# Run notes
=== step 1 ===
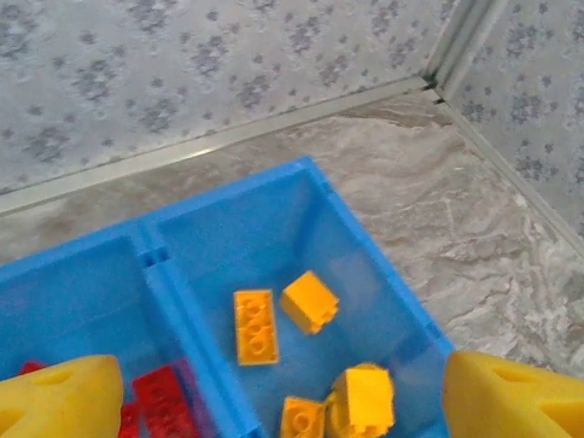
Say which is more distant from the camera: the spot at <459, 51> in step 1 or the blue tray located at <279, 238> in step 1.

the spot at <459, 51> in step 1

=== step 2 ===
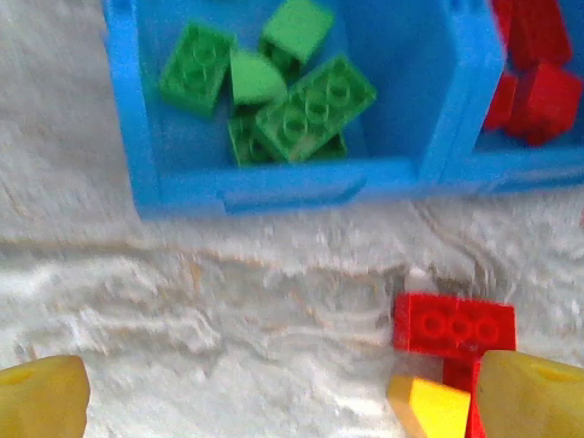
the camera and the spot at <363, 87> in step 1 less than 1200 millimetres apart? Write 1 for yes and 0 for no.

1

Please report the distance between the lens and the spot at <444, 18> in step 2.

207 millimetres

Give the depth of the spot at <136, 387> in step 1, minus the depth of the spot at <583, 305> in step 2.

54 millimetres

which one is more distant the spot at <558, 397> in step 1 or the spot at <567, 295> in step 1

the spot at <567, 295> in step 1

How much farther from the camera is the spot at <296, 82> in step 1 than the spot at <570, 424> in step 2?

511 millimetres

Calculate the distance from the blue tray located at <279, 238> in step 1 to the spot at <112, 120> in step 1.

209 millimetres

